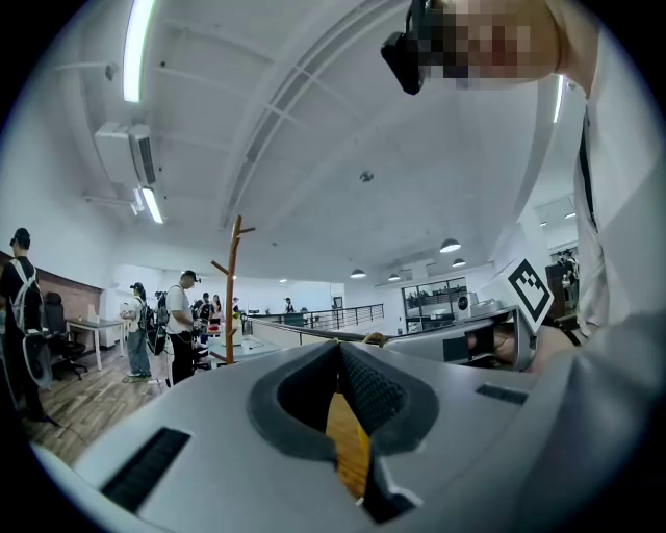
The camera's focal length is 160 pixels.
**Question:** Estimate how far from the lens the wooden coat rack at column 231, row 280 is. Give it in m.
**Answer:** 0.64

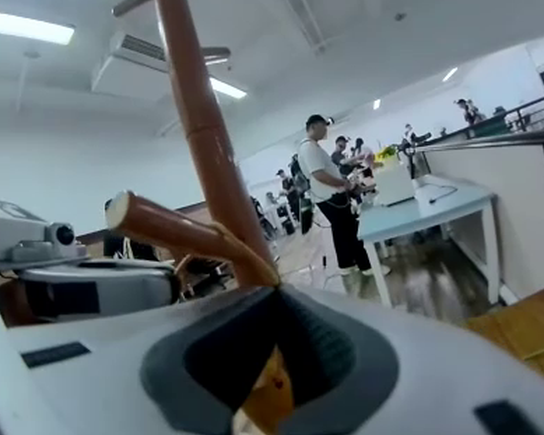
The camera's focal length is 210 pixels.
**Question:** Estimate how far from the lens pixel column 339, row 37 is. Give it in m.
**Answer:** 2.81

